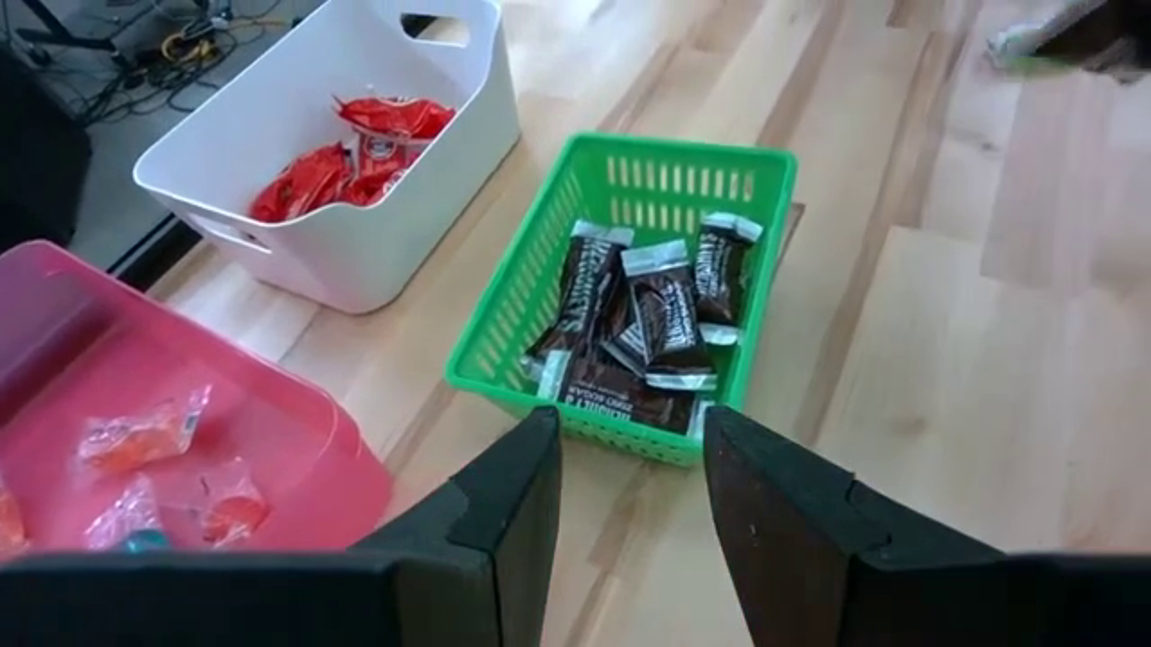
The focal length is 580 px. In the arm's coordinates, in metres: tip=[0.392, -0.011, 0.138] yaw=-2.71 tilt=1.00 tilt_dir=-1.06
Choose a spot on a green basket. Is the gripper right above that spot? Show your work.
Green basket: pixel (628, 286)
Where the gripper would land: (657, 600)
Error right in the image ≈ -0.002 m
Error up in the image ≈ 0.132 m
Image right, in the arm's axes = (cos(yaw), sin(yaw)) = (cos(-2.71), sin(-2.71)) = (-0.908, -0.418)
Image up, in the arm's axes = (-sin(yaw), cos(yaw)) = (0.418, -0.908)
Move = error right · image right + error up · image up = -0.002 · (-0.908, -0.418) + 0.132 · (0.418, -0.908) = (0.057, -0.119) m
New position = tip + move = (0.392, -0.011) + (0.057, -0.119) = (0.449, -0.130) m
Distance to move = √(0.057² + (-0.119)²) = 0.132 m
Lined up (within 0.02 m)? 0.132 ≥ 0.02, so no
